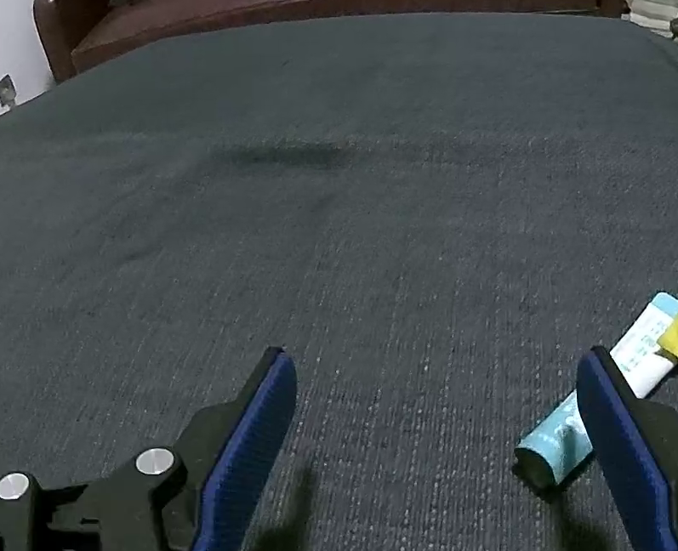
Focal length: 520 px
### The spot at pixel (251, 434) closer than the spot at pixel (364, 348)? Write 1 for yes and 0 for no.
1

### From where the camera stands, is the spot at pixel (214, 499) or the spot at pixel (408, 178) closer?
The spot at pixel (214, 499)

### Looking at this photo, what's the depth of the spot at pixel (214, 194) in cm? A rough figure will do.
Around 25 centimeters

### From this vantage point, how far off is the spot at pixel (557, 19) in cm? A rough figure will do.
Around 39 centimeters

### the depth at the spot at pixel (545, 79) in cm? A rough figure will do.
Around 32 centimeters

